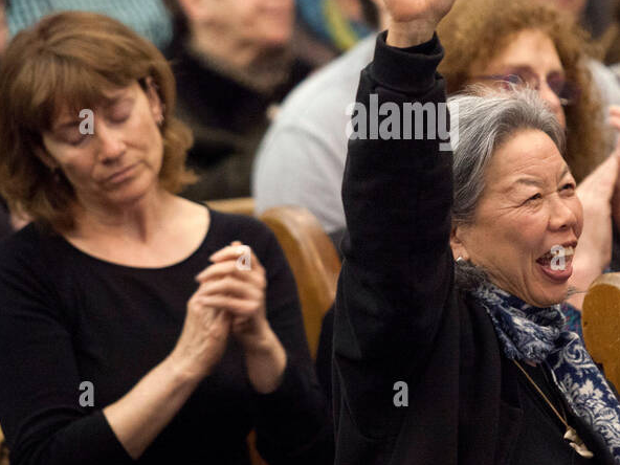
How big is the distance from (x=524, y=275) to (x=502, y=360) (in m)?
0.18

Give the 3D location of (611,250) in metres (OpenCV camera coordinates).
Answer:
(0.56, 0.03, 6.31)

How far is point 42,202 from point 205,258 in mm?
318

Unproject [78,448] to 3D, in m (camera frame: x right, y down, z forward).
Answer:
(-0.37, 0.35, 5.43)

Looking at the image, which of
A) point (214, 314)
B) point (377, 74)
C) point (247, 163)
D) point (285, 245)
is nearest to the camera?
point (377, 74)

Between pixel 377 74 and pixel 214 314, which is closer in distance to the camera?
pixel 377 74

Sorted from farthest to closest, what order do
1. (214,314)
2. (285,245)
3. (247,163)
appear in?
(247,163)
(285,245)
(214,314)

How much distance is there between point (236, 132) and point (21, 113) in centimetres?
294

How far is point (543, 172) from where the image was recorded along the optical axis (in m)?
5.04

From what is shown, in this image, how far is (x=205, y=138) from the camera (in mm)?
8507

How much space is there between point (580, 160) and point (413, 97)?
7.58 ft

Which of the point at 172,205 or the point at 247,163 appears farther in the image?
the point at 247,163

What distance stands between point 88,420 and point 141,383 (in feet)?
0.38

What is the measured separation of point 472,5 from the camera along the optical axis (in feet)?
21.5

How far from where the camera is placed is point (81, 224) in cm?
599

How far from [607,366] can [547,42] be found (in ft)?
4.04

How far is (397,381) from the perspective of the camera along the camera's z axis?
4.63 meters

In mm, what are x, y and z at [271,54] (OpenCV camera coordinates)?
(-102, -471, 8983)

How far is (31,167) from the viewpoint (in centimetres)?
589

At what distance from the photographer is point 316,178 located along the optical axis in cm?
724

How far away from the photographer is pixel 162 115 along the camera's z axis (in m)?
6.18

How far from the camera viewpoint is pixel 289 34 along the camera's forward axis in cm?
901

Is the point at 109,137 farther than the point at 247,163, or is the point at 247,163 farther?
the point at 247,163
